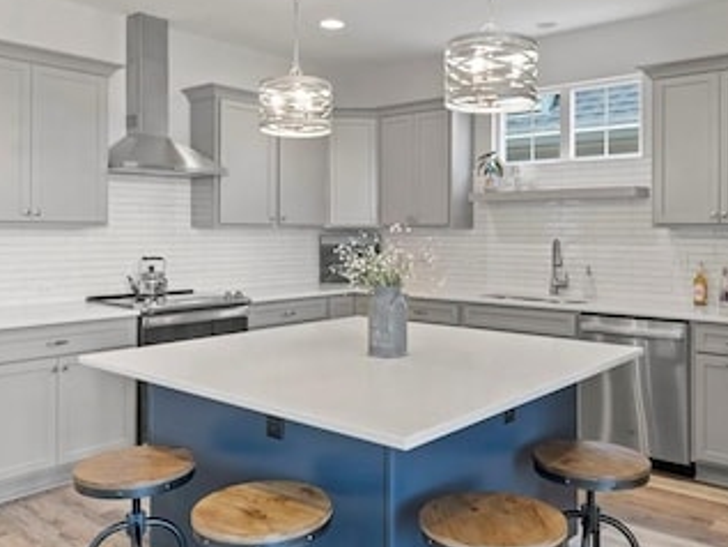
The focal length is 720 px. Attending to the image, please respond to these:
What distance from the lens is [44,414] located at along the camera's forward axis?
391 centimetres

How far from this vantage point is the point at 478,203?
5.64 meters

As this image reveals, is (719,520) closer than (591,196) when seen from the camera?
Yes

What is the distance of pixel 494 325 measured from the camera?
491 cm

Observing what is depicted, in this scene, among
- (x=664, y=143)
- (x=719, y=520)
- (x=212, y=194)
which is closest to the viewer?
(x=719, y=520)

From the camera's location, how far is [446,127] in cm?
552

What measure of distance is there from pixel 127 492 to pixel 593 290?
370cm

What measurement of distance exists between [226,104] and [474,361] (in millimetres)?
3303

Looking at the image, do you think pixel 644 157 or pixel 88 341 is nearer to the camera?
pixel 88 341

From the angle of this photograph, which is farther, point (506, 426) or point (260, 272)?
point (260, 272)

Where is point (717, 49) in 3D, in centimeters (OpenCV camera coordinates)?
(223, -141, 442)

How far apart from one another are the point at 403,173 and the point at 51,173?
2668mm

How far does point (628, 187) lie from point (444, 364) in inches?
107

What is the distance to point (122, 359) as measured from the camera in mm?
2724

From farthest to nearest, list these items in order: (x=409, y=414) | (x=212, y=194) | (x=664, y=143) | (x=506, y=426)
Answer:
1. (x=212, y=194)
2. (x=664, y=143)
3. (x=506, y=426)
4. (x=409, y=414)

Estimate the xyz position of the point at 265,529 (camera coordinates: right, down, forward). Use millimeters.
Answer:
(-258, 668, 1936)

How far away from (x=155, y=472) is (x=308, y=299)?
10.4ft

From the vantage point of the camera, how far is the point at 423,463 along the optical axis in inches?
87.9

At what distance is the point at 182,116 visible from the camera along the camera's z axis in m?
5.35

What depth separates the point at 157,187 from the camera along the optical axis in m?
5.19

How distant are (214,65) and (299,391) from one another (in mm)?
3974

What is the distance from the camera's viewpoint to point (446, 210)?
556cm

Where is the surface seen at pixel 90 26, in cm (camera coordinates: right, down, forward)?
(-179, -163, 468)
